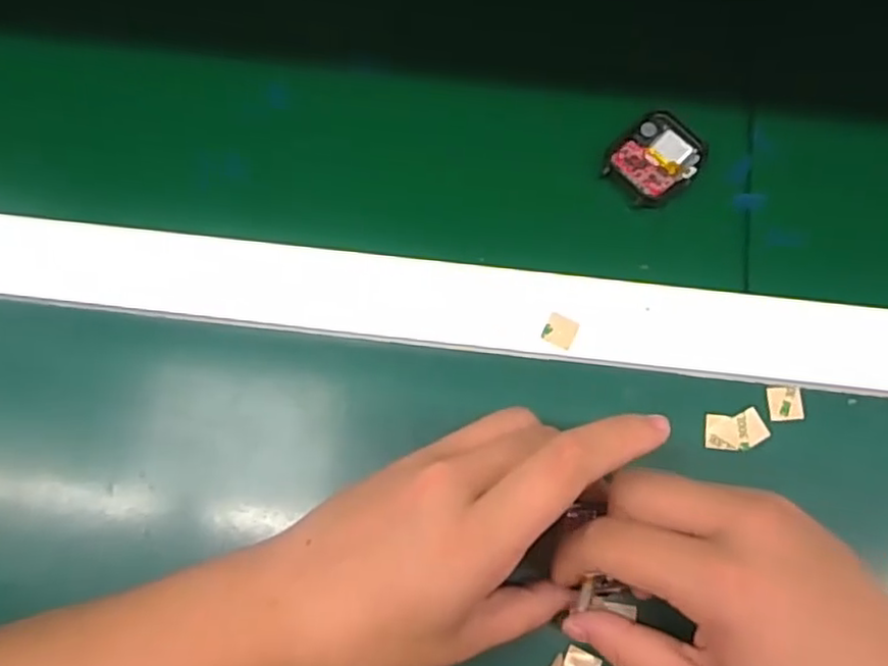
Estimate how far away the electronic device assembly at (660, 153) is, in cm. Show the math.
Opposite edges: (686, 127), (627, 193)
Actual size ~ 4.3 cm
Size in pixels = sqrt((686 - 627)**2 + (193 - 127)**2) = 89 px
Focal length ~ 680 px
Distance from the camera = focal length * actual size / size in pixels = 680 * 4.3 / 89 = 32.9 cm
